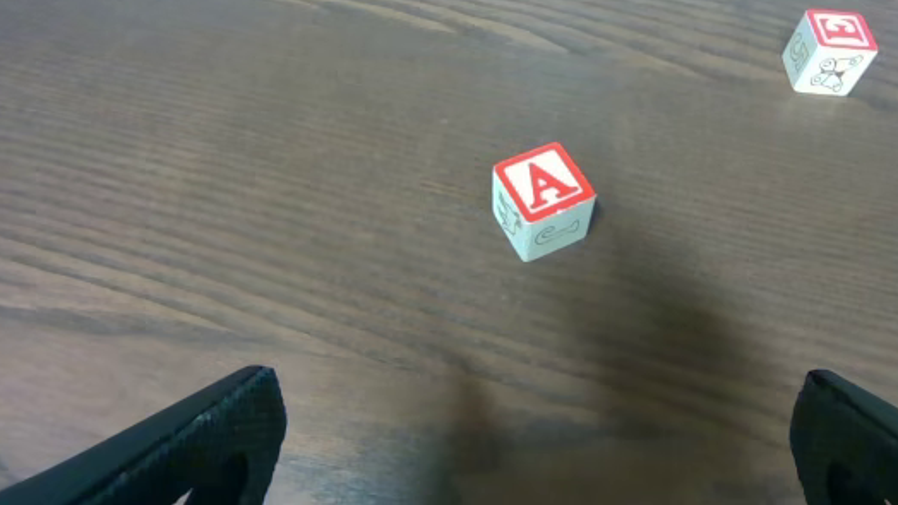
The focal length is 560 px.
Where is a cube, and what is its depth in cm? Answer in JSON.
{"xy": [542, 192], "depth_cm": 20.6}
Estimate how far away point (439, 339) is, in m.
0.205
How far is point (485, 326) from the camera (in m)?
0.209
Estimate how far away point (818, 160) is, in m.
0.265
